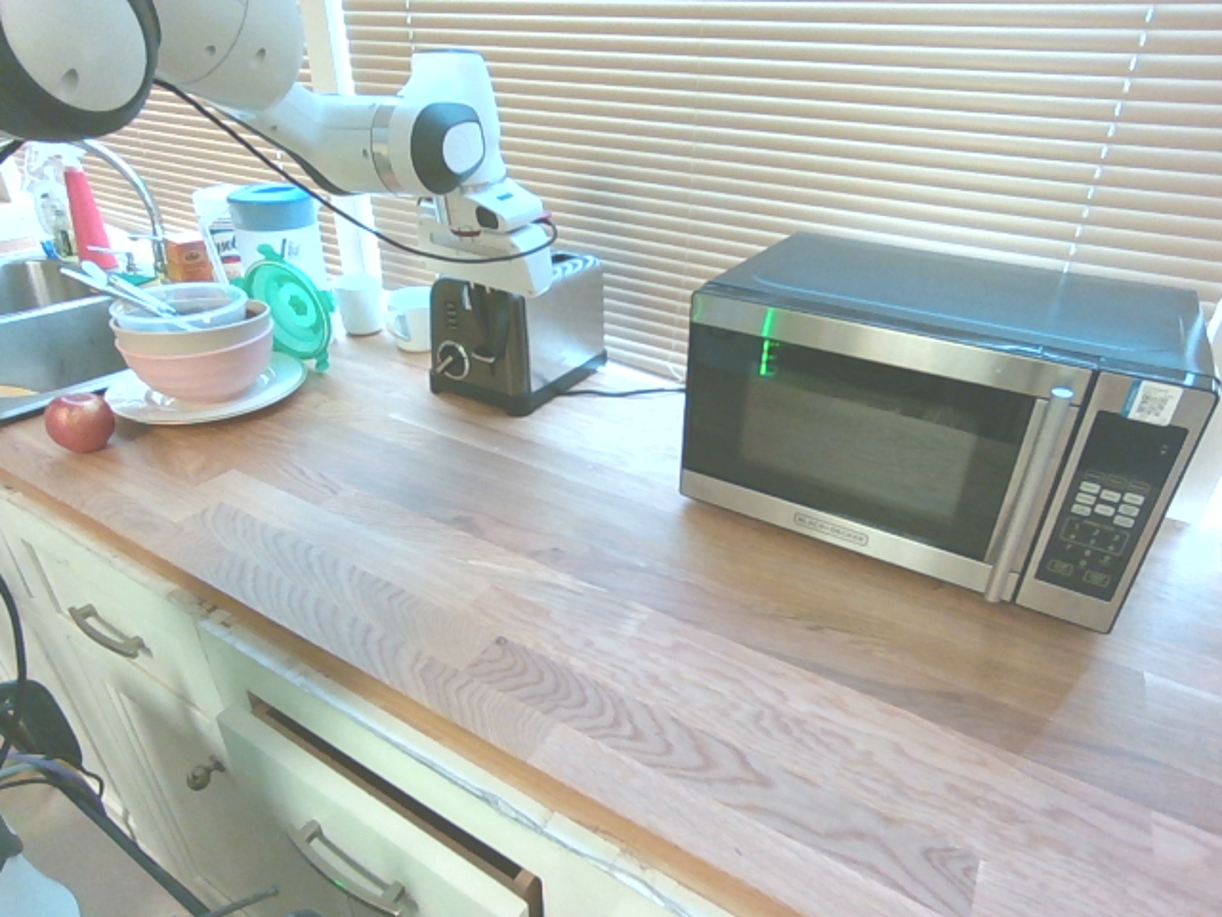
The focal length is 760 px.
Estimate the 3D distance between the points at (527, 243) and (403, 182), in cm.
14.7
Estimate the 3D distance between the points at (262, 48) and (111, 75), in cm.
16.0
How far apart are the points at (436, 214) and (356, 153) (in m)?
0.174
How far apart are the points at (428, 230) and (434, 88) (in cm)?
21.7
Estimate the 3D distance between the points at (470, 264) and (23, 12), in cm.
56.7
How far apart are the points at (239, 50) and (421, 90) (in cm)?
24.2
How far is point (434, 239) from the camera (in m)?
0.926
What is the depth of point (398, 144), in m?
0.709
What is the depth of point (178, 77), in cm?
51.3
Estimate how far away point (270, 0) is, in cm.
51.1
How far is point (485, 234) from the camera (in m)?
0.840
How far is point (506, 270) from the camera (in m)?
0.864
